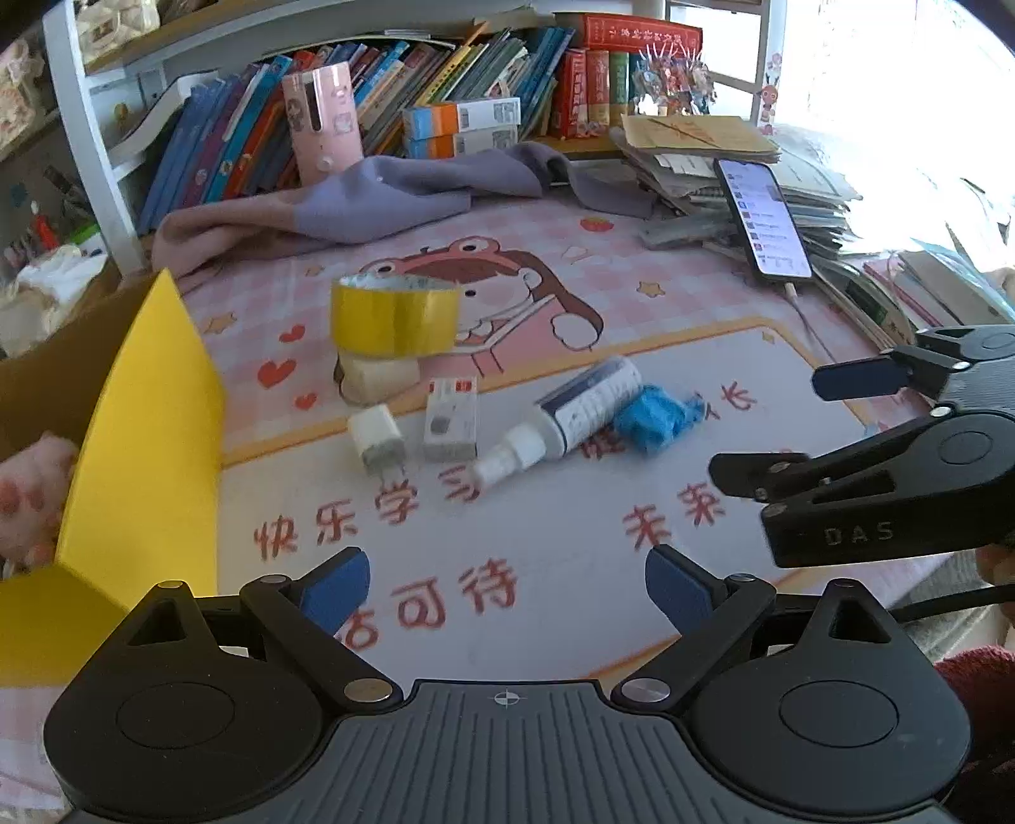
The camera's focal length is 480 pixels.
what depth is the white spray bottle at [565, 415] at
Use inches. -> It's roughly 10.0 inches from the lens.
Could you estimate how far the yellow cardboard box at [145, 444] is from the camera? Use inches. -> 7.2 inches from the camera.
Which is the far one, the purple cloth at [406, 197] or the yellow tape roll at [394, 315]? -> Farther: the purple cloth
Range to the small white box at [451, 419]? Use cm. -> The small white box at [451, 419] sits about 27.5 centimeters away.
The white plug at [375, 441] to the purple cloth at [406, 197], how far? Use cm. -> About 33.1 centimeters apart.
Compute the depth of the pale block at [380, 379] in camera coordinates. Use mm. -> 294 millimeters from the camera.
